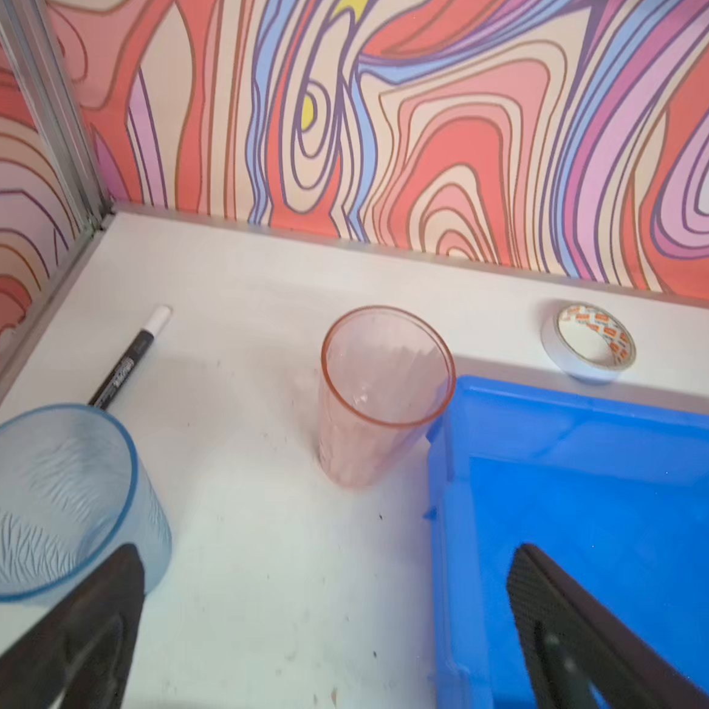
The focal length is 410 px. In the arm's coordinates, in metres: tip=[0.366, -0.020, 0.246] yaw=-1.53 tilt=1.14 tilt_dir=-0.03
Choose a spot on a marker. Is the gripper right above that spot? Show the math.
Marker: pixel (155, 325)
Where the gripper would land: (272, 646)
Offset right in the picture ≈ -0.132 m
Offset up in the picture ≈ 0.242 m
Picture right, in the arm's axes = (cos(yaw), sin(yaw)) = (cos(-1.53), sin(-1.53)) = (0.041, -0.999)
Picture up, in the arm's axes = (-sin(yaw), cos(yaw)) = (0.999, 0.041)
Move = offset right × picture right + offset up × picture up = -0.132 × (0.041, -0.999) + 0.242 × (0.999, 0.041) = (0.236, 0.142) m
Goal = tip + move = (0.366, -0.020) + (0.236, 0.142) = (0.602, 0.122) m
Length of the move = √(0.236² + 0.142²) = 0.275 m
Lined up (within 0.02 m)? 0.275 ≥ 0.02, so no
